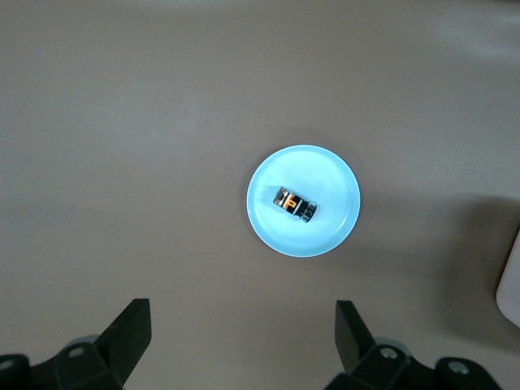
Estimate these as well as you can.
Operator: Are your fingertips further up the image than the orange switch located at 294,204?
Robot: No.
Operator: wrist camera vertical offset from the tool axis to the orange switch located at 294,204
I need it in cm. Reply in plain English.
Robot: A correction of 2.3 cm up.
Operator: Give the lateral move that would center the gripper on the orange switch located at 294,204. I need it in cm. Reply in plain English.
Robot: Probably 6.0 cm right.
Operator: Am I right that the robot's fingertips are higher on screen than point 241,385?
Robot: Yes.
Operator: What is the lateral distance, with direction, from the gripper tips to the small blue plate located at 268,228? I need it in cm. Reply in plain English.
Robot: It comes to 2.0 cm right.
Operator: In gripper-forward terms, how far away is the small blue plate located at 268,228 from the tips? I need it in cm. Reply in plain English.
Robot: Around 37.4 cm forward.
